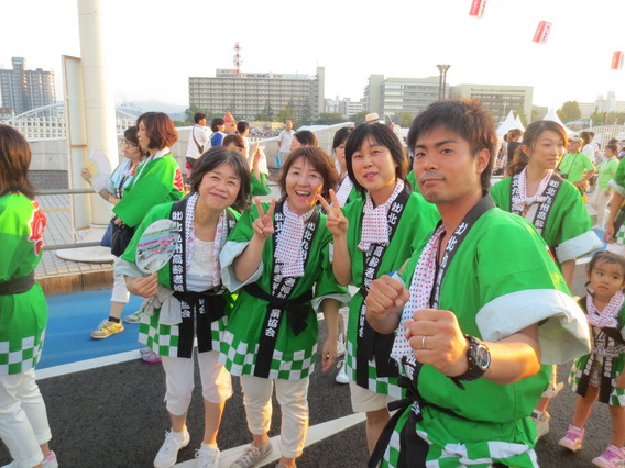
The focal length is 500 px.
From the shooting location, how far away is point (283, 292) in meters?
2.62

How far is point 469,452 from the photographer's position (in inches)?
54.4

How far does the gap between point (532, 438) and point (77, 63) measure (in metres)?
7.24

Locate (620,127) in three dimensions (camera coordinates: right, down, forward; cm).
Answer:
(1949, -673, 3088)

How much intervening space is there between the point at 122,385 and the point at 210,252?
1668 millimetres

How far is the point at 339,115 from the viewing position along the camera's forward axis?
69.5 metres

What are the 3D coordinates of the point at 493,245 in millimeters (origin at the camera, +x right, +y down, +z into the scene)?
(468, 30, 1269)

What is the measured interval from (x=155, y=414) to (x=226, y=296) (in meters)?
1.14

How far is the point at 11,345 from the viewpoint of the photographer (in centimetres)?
250

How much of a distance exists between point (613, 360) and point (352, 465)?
1.66 metres

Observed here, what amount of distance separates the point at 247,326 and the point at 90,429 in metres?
1.42

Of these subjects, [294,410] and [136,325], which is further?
[136,325]

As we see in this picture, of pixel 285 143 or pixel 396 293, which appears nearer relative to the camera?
pixel 396 293

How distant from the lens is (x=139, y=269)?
107 inches

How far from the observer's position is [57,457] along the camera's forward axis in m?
2.92

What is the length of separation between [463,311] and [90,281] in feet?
18.8

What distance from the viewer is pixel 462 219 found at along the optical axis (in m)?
1.48

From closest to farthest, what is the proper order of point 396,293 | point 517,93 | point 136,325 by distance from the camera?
point 396,293, point 136,325, point 517,93

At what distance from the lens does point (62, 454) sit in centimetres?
295

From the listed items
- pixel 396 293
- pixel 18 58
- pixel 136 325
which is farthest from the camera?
pixel 18 58

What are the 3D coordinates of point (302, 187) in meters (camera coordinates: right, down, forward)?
(-0.05, -0.24, 2.57)

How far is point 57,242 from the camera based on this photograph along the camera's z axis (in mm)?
7357
